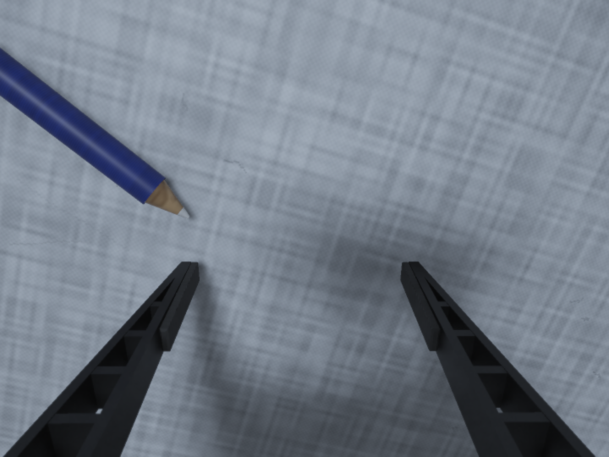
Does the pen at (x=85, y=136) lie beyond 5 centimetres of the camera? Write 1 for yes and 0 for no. 1
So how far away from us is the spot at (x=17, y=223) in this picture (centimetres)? approx. 14.4 centimetres
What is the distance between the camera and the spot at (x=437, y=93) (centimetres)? approx. 13.6 centimetres
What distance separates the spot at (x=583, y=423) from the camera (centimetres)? approx. 17.6 centimetres
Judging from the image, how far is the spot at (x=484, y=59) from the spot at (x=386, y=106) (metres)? approx. 0.030 metres
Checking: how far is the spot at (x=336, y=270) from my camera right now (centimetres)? approx. 15.3 centimetres
